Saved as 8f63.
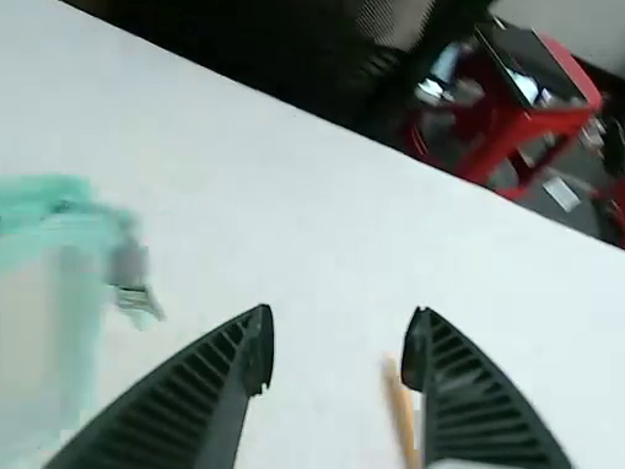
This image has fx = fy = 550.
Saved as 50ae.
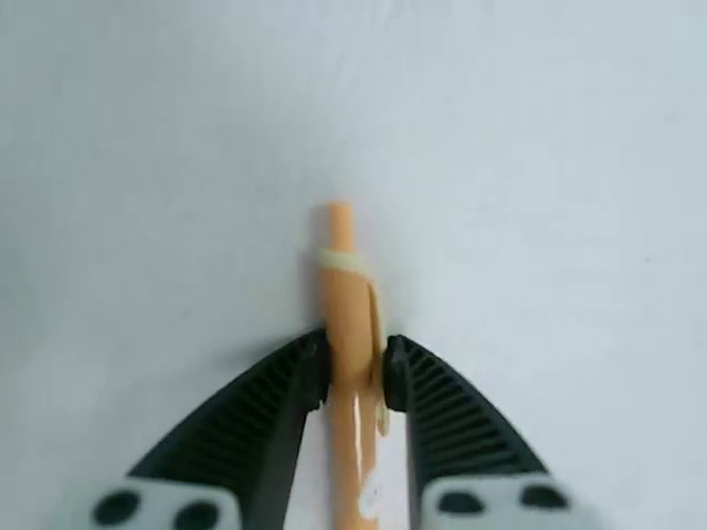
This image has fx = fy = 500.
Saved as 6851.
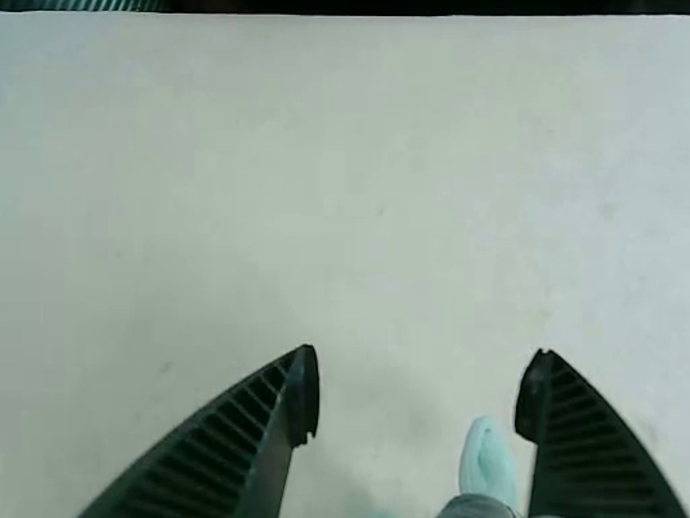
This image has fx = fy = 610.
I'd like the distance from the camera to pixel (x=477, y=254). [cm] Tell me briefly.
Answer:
Its depth is about 28.7 centimeters.
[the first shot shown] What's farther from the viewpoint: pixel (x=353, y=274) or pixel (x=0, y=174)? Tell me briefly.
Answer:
The more distant is pixel (x=353, y=274).
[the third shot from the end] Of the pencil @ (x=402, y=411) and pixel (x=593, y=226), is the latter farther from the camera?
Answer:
Yes
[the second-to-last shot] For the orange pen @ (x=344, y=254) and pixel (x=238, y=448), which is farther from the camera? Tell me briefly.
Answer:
Looks like the orange pen @ (x=344, y=254).
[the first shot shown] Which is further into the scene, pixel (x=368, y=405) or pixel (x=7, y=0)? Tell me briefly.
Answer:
Pixel (x=7, y=0), it's more distant.
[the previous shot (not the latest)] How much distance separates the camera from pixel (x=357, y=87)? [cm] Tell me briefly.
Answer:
Roughly 12.7 centimeters.
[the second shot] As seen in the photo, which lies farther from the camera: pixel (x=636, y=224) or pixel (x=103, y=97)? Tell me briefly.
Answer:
It's pixel (x=636, y=224).
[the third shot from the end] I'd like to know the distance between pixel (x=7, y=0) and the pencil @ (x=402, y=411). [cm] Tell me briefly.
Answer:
I get 44.3 centimeters.
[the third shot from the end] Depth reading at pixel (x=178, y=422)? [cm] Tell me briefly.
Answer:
Looks like 9.4 centimeters.
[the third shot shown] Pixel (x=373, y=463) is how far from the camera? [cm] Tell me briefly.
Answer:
Looks like 26.4 centimeters.
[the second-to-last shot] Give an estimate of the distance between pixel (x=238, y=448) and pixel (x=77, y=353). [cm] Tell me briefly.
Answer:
Roughly 7.2 centimeters in a straight line.
